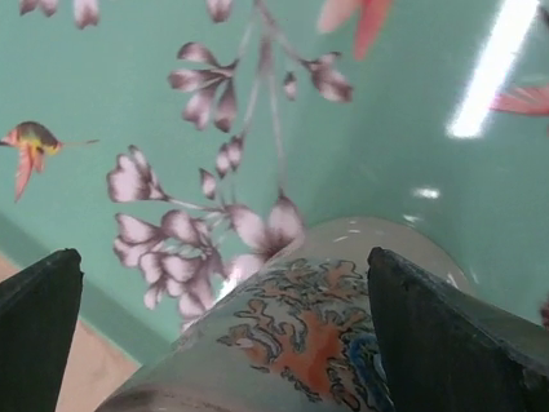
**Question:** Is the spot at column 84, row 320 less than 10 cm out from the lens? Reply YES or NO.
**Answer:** NO.

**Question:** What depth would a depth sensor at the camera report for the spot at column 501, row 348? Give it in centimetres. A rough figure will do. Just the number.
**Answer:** 9

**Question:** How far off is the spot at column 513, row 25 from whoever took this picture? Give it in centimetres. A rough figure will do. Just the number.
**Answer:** 20

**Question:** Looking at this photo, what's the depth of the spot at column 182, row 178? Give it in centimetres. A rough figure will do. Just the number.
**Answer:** 27

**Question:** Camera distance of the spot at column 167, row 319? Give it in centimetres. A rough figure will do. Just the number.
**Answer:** 29

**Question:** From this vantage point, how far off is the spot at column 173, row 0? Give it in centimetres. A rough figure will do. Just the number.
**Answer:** 26

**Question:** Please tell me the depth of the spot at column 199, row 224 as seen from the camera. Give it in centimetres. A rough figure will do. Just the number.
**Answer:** 27

